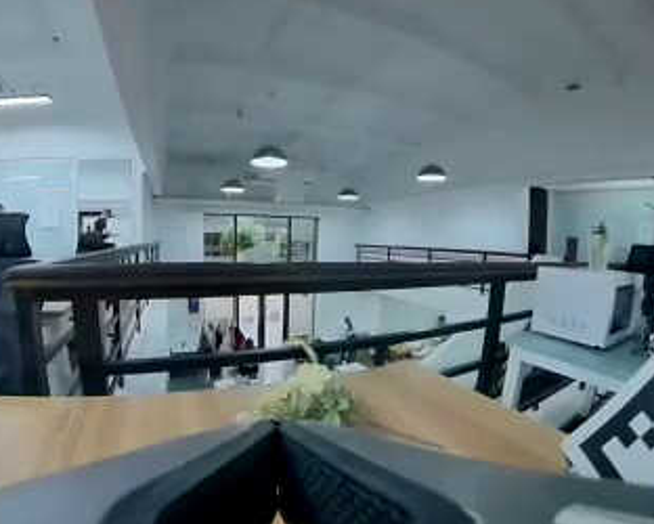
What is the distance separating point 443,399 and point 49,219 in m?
5.554

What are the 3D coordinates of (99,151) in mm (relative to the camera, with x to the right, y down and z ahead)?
(-3585, -1820, 4156)

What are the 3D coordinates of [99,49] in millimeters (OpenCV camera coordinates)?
(-2908, -2896, 3097)

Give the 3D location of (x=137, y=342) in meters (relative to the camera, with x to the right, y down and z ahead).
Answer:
(-1.712, 0.740, 2.510)

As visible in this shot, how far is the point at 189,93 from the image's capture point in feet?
14.931

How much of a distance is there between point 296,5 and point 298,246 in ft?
16.294

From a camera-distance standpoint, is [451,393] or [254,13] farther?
[254,13]

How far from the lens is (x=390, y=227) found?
7163mm

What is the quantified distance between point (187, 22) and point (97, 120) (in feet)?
7.758

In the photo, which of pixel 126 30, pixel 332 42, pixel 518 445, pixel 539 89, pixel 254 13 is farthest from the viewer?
pixel 539 89

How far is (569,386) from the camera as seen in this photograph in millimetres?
1930

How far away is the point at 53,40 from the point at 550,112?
290.58 inches

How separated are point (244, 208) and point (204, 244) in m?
1.186

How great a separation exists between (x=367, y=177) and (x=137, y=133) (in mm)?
5475

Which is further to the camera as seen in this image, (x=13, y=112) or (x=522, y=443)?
(x=13, y=112)

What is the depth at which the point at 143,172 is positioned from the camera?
4536mm

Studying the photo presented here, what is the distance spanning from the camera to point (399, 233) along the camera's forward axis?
23.124 ft

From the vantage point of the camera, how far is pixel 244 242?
6828mm

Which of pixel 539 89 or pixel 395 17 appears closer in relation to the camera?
pixel 395 17

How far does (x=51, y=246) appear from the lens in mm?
3786

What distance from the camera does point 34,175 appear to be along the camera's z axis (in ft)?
11.845

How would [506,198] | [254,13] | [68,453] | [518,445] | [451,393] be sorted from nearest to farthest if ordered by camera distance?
[68,453] < [518,445] < [451,393] < [254,13] < [506,198]

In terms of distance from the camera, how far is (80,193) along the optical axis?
4.104m
